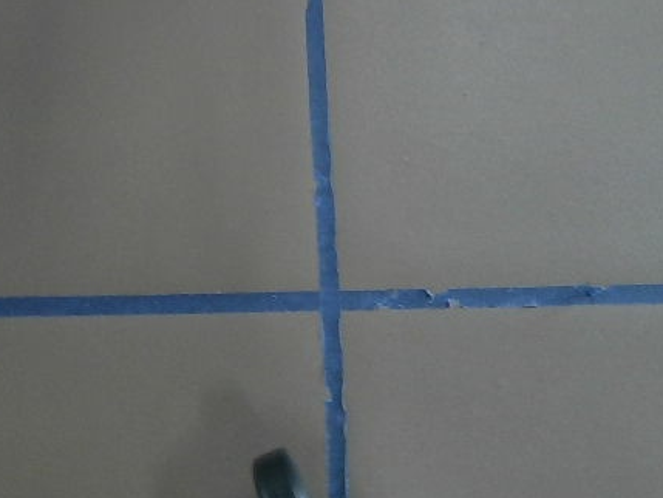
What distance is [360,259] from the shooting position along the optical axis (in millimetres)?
359

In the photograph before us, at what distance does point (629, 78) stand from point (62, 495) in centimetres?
35.3

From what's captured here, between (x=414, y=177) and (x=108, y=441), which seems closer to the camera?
(x=108, y=441)

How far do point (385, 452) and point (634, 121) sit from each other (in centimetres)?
21.4

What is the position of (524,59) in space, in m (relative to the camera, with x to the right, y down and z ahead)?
(0.104, -0.102, 0.386)

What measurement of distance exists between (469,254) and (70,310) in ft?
0.65

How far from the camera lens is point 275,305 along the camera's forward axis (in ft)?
1.16

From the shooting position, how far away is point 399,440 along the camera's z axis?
0.34 m

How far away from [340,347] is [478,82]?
0.519 ft

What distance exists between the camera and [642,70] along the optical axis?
1.271 feet

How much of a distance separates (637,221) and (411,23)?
156mm

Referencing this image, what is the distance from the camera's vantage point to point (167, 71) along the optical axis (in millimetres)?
378

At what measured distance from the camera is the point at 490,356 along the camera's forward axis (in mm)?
352

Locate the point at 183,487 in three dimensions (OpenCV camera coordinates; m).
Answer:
(-0.068, 0.110, 0.334)

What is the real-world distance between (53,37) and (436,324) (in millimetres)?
254

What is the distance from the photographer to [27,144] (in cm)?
36.6

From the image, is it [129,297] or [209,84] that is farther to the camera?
[209,84]

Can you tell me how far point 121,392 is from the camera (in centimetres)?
34.1

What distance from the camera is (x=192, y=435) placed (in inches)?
13.34

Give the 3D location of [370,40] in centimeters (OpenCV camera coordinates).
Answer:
(2.1, -11.3, 38.6)

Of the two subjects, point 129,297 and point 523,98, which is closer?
point 129,297
